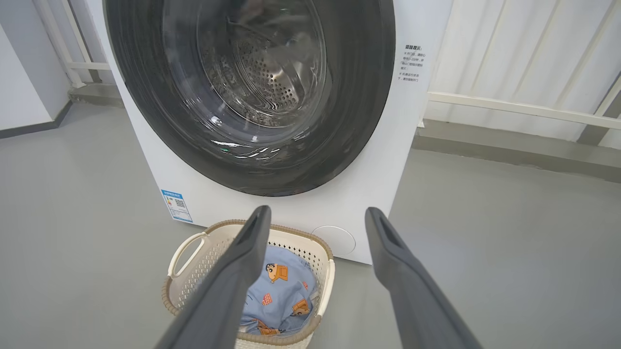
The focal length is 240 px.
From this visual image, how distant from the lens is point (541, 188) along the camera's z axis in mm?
878

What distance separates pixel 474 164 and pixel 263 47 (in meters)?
1.01

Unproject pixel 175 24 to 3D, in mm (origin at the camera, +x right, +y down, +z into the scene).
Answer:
(-212, -240, 377)

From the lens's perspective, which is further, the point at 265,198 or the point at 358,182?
the point at 265,198

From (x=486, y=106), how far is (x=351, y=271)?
38.22 inches

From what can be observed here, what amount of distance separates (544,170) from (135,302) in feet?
4.88

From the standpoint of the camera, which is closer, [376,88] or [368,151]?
[376,88]

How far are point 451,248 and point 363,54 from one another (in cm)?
58.2

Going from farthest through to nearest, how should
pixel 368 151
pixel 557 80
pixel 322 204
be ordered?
pixel 557 80
pixel 322 204
pixel 368 151

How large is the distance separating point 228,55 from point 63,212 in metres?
0.72

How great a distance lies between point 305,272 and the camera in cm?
49.2

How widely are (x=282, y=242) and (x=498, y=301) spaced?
0.50 meters

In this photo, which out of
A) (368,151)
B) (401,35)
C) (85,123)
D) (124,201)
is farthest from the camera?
(85,123)

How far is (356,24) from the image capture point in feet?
0.92

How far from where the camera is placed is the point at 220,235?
0.51 m

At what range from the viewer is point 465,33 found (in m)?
0.92

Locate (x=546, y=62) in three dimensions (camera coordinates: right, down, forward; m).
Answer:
(0.932, -0.438, 0.885)

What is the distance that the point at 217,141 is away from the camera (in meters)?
0.45

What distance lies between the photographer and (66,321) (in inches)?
17.65

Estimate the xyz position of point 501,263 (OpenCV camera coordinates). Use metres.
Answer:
(0.500, 0.231, 0.600)

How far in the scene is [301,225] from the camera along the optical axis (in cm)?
54.3

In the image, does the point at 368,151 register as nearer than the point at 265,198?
Yes

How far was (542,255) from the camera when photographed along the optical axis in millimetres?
619
